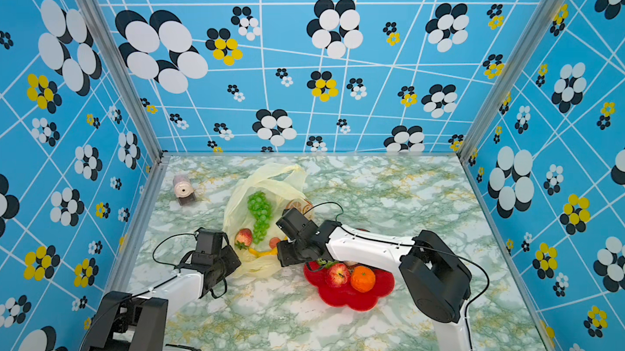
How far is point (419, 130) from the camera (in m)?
1.184
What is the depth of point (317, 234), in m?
0.690
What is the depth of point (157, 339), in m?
0.460
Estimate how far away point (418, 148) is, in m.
1.250
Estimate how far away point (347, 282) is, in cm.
85.5
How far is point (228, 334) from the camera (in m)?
0.822
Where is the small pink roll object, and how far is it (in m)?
(183, 186), 1.022 m
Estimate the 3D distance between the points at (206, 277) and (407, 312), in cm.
54.3
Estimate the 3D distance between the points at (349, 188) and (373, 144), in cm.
23.4
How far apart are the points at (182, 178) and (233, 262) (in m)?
0.359
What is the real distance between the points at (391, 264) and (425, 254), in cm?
6.6
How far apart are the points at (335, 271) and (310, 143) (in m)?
0.544
